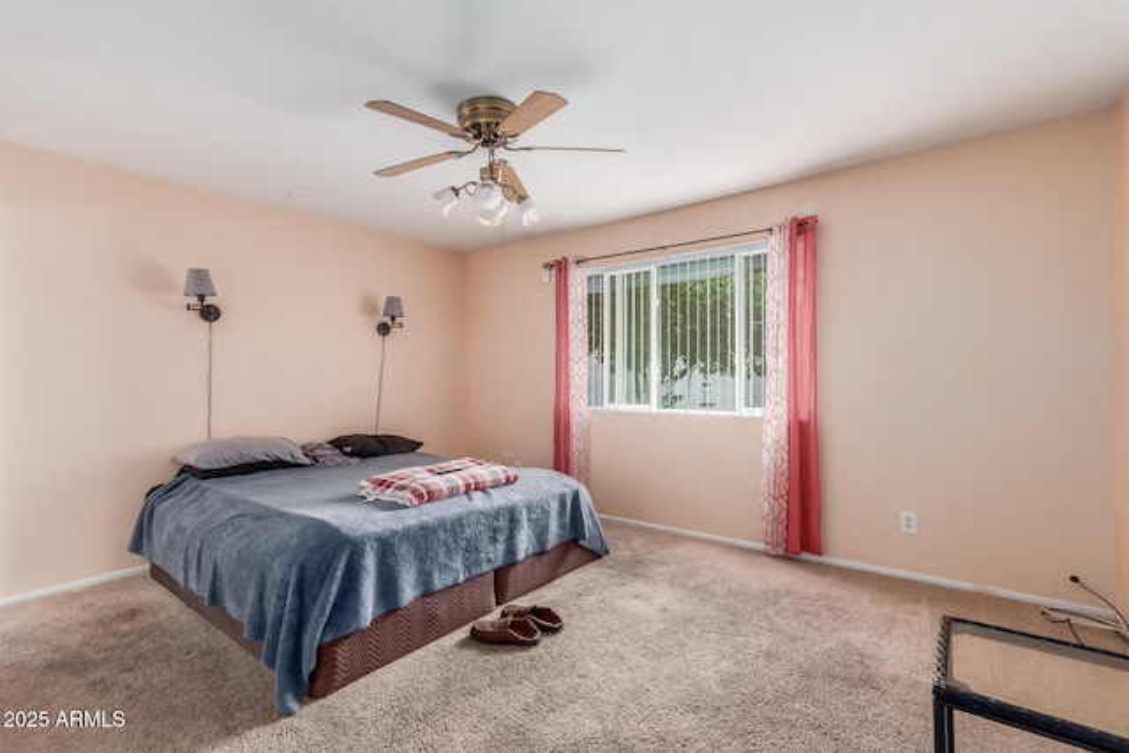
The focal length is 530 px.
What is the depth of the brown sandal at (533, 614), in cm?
250.9
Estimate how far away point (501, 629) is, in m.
2.373
